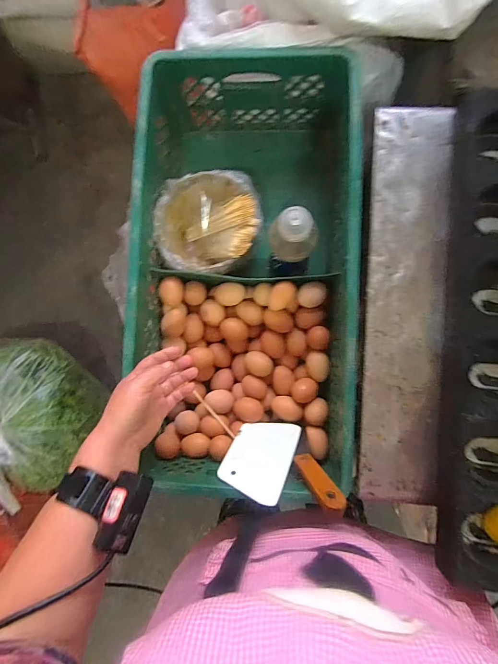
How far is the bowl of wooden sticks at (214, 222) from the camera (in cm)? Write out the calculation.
Edge pixels: (153, 221), (261, 221)
Real size ≈ 18.6 cm
Apparent size = 261 − 153 = 108 px
Focal length ≈ 350 px
Distance from the camera = focal length × real size / apparent size = 350 × 18.6 / 108 = 60.3 cm
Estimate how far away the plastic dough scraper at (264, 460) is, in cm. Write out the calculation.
Edge pixels: (288, 423), (260, 505)
Real size ≈ 13.0 cm
Apparent size = √((288 − 260)² + (505 − 423)²) = 87 px
Distance from the camera = focal length × real size / apparent size = 350 × 13.0 / 87 = 52.3 cm
